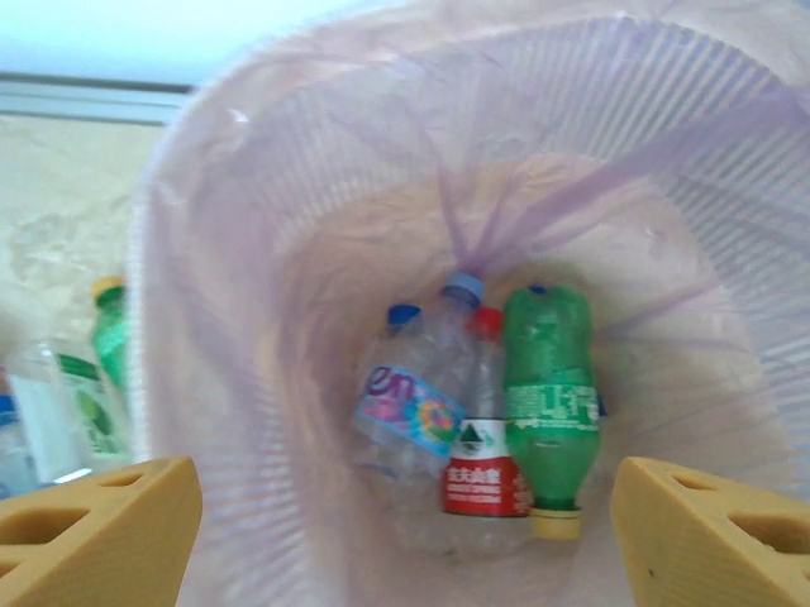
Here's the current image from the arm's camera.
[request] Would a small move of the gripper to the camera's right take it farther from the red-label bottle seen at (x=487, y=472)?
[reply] No
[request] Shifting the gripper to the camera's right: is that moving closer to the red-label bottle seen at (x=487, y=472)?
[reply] Yes
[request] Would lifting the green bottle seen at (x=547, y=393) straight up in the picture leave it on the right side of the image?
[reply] Yes
